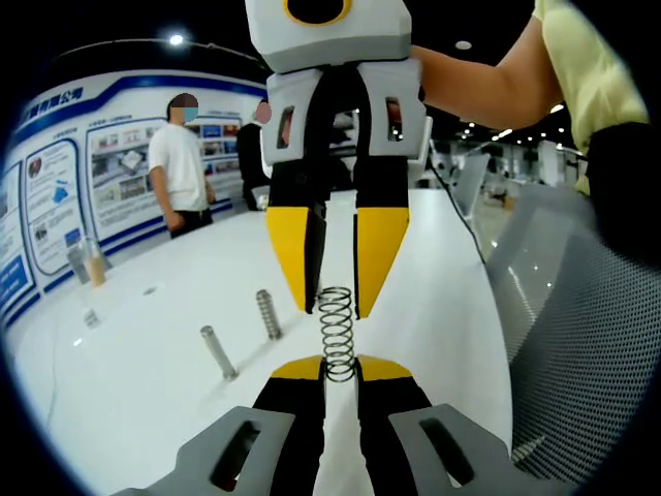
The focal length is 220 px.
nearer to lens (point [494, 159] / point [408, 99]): Point [408, 99].
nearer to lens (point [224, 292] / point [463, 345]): Point [463, 345].
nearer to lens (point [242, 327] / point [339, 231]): Point [242, 327].
